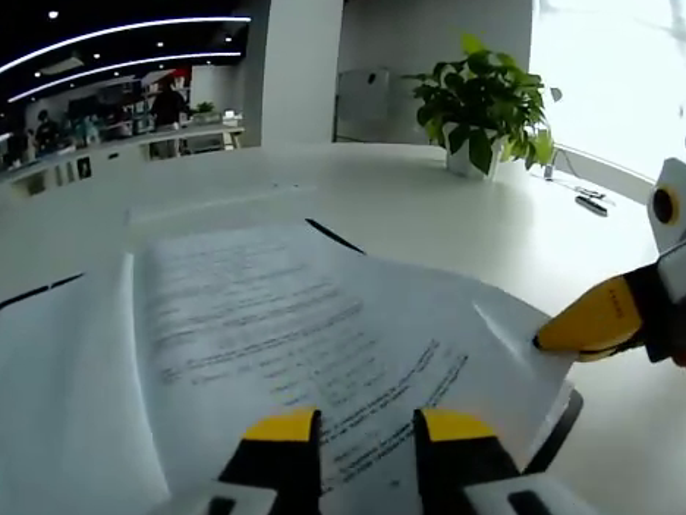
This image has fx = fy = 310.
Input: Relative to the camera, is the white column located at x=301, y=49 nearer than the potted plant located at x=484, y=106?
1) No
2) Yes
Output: 1)
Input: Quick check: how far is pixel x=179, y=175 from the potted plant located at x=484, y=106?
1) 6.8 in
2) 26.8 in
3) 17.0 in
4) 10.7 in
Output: 2)
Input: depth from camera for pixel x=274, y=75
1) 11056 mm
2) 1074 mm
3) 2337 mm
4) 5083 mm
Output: 3)
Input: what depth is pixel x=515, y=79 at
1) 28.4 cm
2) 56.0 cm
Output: 2)
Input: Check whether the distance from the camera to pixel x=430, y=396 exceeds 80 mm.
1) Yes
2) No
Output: 1)
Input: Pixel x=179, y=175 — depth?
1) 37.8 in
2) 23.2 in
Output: 2)
